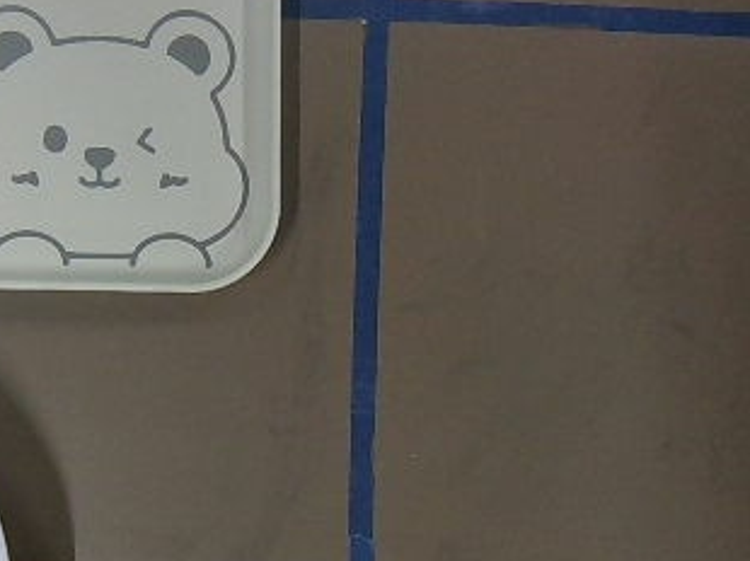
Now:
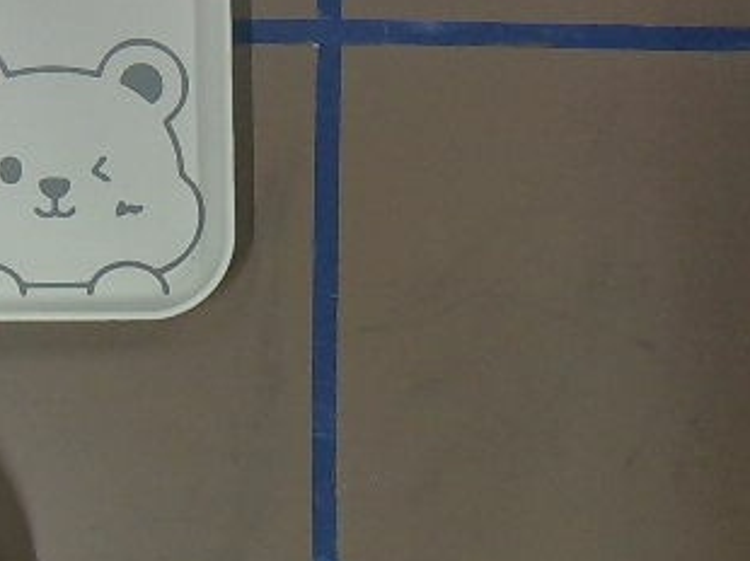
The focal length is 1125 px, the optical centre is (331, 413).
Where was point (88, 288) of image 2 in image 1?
[130, 260]
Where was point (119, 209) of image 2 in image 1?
[164, 181]
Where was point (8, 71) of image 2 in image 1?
[55, 39]
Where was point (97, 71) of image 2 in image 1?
[145, 42]
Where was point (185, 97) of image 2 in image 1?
[232, 71]
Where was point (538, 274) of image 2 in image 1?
[580, 256]
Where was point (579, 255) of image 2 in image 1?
[621, 238]
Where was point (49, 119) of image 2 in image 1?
[96, 89]
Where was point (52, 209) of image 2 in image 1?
[96, 179]
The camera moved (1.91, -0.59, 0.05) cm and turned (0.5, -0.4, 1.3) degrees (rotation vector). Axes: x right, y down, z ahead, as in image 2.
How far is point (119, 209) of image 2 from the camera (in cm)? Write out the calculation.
In image 1: (164, 181)
Lens distortion: small
With the camera's turn undone = (164, 181) rotated by (-0.5, 0.4, -1.3) degrees = (167, 195)
Disparity in x = 167 - 119 = 48 px
Pixels from centre = 167 - 331 = -164 px
Depth = (focal length × move right - pixels from centre × move ahead) / disparity = (1125 × 1.91 - (-164) × 0.05) / 48 = (2148.75 - (-8.2)) / 48 = 2156.95 / 48 = 44.9 cm
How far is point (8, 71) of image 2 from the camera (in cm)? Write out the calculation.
In image 1: (55, 39)
Lens distortion: small
With the camera's turn undone = (55, 39) rotated by (-0.5, 0.4, -1.3) degrees = (56, 57)
Disparity in x = 56 - 8 = 48 px
Pixels from centre = 56 - 331 = -275 px
Depth = (focal length × move right - pixels from centre × move ahead) / disparity = (1125 × 1.91 - (-275) × 0.05) / 48 = (2148.75 - (-13.75)) / 48 = 2162.5 / 48 = 45.1 cm
